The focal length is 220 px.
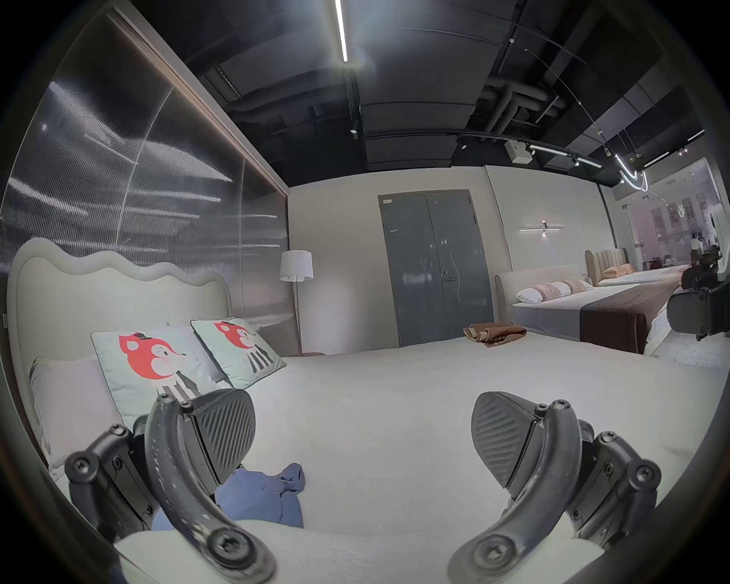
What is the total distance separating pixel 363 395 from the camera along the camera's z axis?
66.7 cm

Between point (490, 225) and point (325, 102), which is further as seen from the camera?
point (490, 225)

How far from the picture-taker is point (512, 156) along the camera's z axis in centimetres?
281.1

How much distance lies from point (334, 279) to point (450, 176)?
7.952ft

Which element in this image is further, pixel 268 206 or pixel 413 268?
pixel 413 268

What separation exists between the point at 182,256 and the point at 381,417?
144.5cm

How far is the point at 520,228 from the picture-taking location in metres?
2.825

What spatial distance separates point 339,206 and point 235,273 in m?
1.904

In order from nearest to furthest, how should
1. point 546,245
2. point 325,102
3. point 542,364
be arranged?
point 542,364, point 325,102, point 546,245

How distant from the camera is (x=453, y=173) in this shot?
9.673 ft

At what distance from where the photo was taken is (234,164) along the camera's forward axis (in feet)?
5.512

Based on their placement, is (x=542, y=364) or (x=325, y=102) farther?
(x=325, y=102)

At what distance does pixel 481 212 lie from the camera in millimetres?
2898

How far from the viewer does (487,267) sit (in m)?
2.863

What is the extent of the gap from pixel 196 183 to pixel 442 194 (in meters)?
3.092

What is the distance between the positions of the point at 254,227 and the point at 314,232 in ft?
3.475

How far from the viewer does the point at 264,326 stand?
6.705 feet

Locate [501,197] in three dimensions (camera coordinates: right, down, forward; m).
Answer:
(2.218, -1.535, 2.868)

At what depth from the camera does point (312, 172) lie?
10.165 feet

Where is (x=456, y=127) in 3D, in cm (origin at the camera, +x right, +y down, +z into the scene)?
(113.8, -206.2, 206.0)

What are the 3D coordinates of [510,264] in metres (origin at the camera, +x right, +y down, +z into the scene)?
(2.221, -0.410, 2.833)

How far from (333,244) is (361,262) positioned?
0.481 metres

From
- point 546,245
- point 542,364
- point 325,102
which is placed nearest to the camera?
point 542,364
